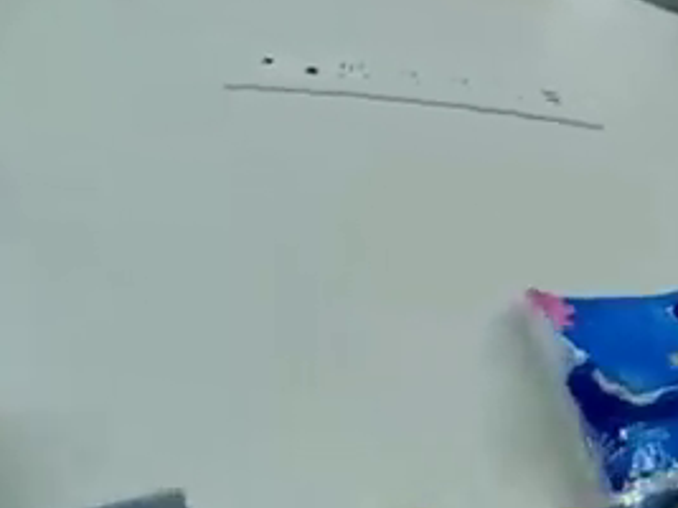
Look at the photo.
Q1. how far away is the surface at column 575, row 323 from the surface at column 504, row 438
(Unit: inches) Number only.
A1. 2.9

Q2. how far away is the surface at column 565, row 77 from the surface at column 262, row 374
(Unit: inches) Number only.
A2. 16.2

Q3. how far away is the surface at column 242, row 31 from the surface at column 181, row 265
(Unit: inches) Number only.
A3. 10.1

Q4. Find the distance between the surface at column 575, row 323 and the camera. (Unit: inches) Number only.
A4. 9.2

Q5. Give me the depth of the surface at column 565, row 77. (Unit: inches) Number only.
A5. 18.1

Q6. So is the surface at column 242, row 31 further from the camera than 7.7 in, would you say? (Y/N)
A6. Y

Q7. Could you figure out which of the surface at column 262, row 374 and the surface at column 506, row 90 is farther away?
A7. surface at column 506, row 90

